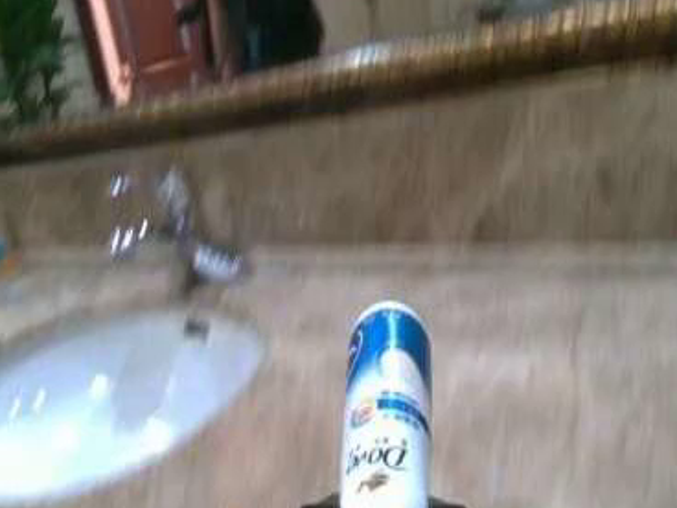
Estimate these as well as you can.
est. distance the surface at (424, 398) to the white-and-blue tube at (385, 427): 25 millimeters
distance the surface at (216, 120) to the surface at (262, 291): 218 millimeters
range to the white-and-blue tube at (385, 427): 213 millimeters
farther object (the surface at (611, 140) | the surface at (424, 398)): the surface at (611, 140)
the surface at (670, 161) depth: 546 millimeters
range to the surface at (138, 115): 908 millimeters
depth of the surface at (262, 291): 733 millimeters
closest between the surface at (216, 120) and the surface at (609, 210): the surface at (609, 210)
